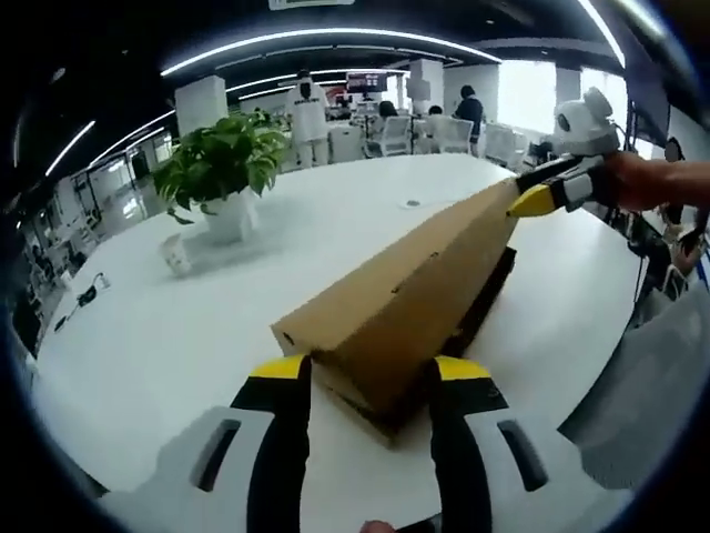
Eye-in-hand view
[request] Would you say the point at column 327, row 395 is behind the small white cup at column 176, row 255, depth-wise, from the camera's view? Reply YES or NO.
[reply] NO.
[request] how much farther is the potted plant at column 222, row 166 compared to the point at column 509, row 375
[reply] 179 millimetres.
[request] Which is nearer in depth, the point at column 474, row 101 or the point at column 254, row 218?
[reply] The point at column 254, row 218.
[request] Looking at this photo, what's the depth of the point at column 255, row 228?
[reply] 578 millimetres.
